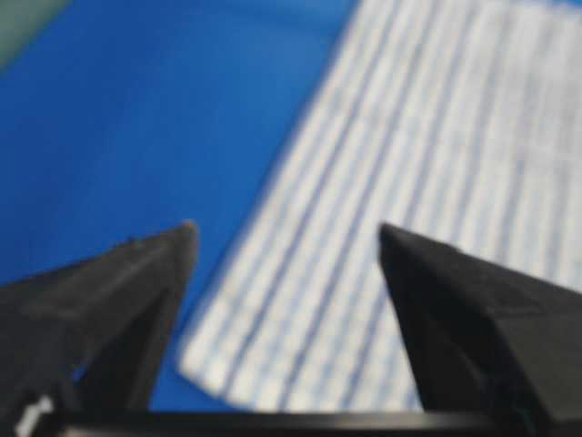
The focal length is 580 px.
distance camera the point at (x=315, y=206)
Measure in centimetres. About 32.4 centimetres.
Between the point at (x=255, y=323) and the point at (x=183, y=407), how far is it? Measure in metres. About 0.052 metres.
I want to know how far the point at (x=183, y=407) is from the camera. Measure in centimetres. About 26.3 centimetres.
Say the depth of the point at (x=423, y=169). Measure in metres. About 0.340 metres.
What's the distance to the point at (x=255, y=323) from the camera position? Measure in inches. About 11.2 inches.
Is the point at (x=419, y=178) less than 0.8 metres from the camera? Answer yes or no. Yes.
